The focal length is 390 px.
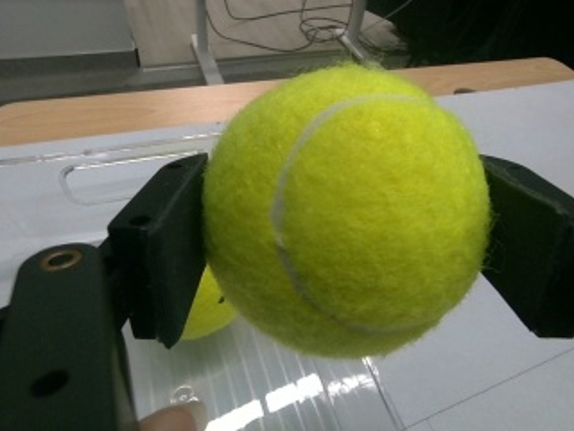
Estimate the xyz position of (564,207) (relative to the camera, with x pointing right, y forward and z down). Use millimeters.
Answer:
(57, 76, -2)

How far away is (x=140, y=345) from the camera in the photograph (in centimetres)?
23.2

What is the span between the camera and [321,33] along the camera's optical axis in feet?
7.099

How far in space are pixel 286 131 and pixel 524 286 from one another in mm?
64

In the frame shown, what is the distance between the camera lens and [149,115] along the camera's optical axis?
0.420 metres

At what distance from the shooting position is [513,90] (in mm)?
499

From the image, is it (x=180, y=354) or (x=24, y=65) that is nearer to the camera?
(x=180, y=354)

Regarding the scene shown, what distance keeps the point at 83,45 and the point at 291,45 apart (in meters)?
0.953

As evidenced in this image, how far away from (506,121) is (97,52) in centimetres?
170.2

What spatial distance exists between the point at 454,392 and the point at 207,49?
1.839 meters

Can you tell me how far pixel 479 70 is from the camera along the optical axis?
0.575m

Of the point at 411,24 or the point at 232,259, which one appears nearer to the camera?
the point at 232,259

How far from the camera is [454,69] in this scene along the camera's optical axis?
56.8cm

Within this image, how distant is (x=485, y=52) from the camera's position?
1.489 m

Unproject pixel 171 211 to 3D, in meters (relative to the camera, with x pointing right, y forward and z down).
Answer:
(-0.024, 0.084, -0.001)

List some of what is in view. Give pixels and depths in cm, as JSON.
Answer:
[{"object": "ball", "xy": [347, 207], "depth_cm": 7.8}, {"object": "tray", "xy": [15, 180], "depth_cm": 22.5}]

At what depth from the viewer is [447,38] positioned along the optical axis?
69.44 inches
